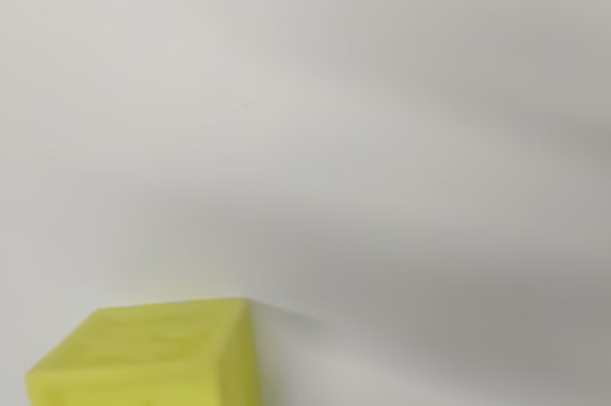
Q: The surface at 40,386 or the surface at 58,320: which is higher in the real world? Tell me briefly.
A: The one that's higher is the surface at 40,386.
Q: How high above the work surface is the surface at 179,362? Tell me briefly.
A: Measured up from the work surface, the surface at 179,362 is at 5 centimeters.
